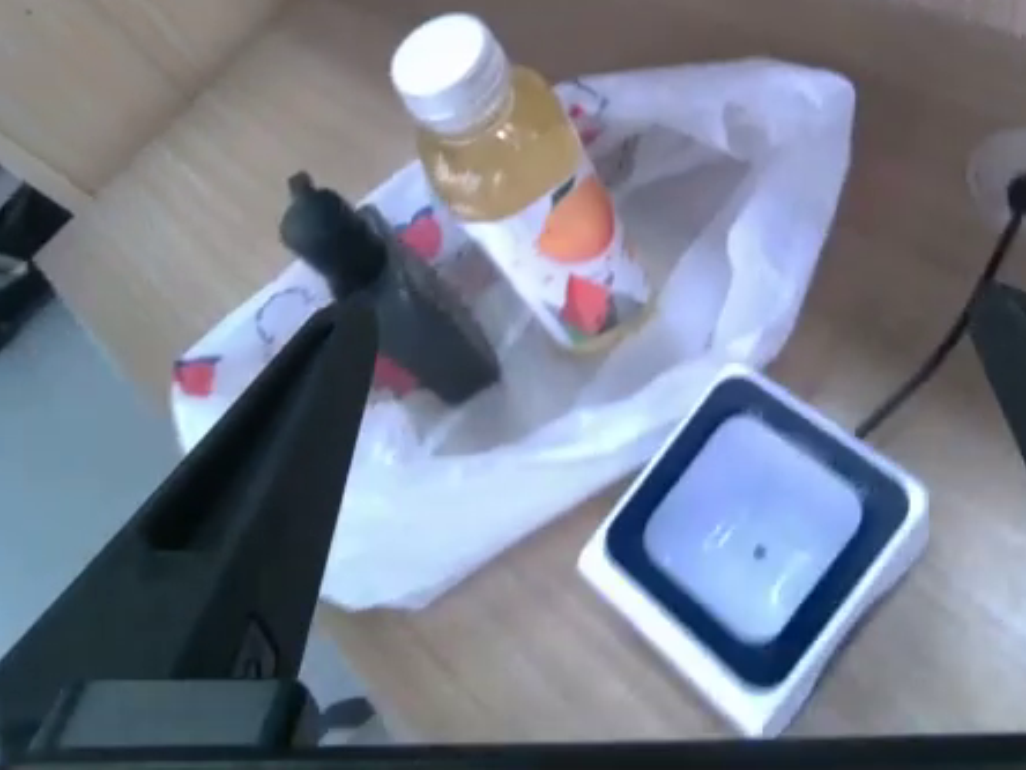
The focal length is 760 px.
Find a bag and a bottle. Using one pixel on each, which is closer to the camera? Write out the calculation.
Bag: pixel (715, 137), depth ~ 39.4 cm
Bottle: pixel (509, 169), depth ~ 28.4 cm
Comparison: 28.4 < 39.4
Closer to the camera: bottle
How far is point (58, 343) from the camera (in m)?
1.689
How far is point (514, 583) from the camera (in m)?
0.357
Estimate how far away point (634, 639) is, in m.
0.329
